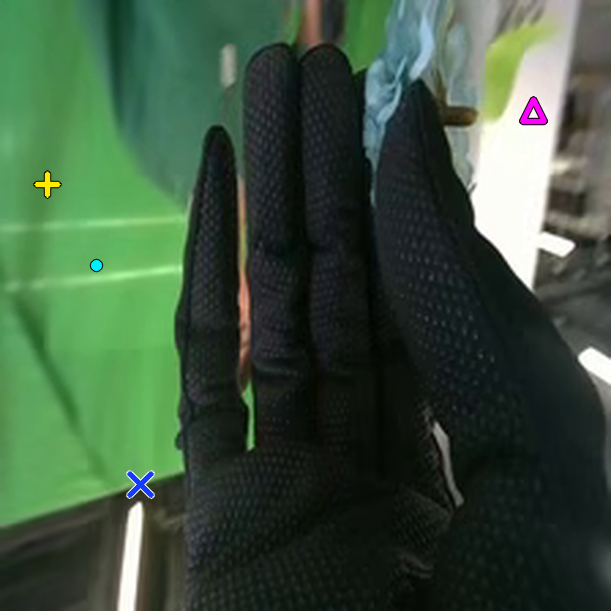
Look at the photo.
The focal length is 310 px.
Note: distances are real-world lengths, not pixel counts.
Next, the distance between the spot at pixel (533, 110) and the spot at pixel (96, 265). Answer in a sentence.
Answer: That's roughly 3.13 metres.
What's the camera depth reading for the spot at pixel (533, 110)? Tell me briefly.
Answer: 2.56 metres from the camera.
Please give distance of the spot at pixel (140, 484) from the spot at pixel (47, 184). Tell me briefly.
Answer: Roughly 0.77 metres.
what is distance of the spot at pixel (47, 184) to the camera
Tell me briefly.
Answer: Close to 1.01 metres.
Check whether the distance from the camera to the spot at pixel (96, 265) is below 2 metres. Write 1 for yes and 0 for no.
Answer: 1
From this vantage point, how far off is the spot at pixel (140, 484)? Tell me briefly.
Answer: Depth: 1.36 metres.
